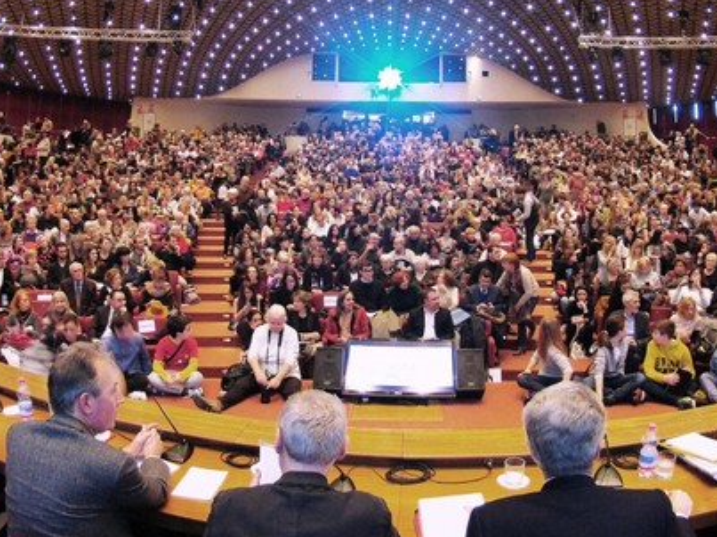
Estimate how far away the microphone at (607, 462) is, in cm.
312.8
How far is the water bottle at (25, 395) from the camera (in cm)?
387.5
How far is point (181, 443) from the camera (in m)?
3.35
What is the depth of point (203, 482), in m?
3.04
